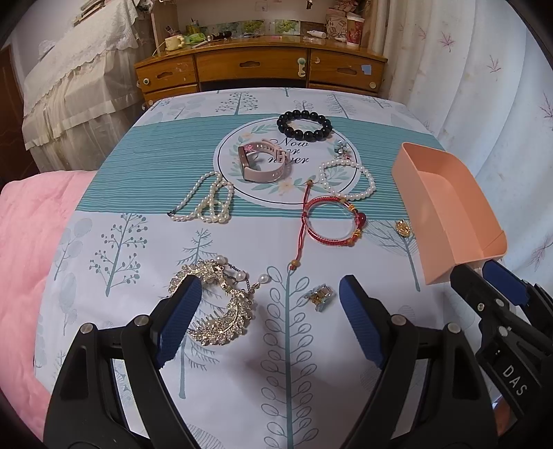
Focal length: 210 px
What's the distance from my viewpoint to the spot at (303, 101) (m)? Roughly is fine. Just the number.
0.40
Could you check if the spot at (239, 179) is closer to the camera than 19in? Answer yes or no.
yes
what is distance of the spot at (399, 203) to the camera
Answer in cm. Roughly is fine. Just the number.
23
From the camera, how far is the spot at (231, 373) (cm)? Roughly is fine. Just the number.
13
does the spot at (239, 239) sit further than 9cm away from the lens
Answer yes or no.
yes
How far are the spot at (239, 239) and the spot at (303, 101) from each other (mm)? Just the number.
342
